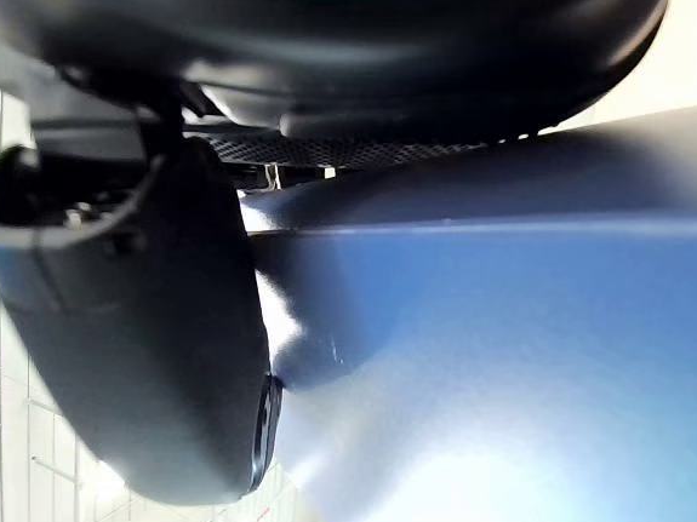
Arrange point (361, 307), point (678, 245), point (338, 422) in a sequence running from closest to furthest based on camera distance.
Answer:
point (678, 245)
point (361, 307)
point (338, 422)

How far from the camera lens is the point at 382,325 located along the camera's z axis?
0.056 metres

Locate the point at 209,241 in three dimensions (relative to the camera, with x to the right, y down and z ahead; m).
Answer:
(-0.021, -0.003, 0.053)

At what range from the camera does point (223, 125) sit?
66 millimetres

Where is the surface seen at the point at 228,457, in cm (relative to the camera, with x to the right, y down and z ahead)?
(-2.2, 3.6, 6.7)

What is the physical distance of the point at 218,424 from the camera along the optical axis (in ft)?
0.206

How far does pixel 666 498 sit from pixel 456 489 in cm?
3.2

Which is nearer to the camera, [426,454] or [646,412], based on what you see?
[646,412]

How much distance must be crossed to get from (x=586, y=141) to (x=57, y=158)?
7.4cm

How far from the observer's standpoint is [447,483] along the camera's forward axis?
0.066 m

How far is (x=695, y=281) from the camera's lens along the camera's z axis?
1.22 inches

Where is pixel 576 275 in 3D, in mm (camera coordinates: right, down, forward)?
(23, 1, 37)

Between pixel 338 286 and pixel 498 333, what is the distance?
0.078 ft

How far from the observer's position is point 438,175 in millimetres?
61

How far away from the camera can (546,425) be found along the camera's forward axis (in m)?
0.048

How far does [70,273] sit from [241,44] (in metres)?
0.034

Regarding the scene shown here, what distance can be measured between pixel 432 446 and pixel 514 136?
0.180 feet

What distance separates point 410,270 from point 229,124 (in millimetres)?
44

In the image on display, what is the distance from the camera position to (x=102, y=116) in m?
0.046

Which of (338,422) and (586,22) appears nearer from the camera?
(586,22)

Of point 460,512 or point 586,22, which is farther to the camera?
point 460,512

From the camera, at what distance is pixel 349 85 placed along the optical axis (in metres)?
0.051

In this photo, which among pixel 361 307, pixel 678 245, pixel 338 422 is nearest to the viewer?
pixel 678 245
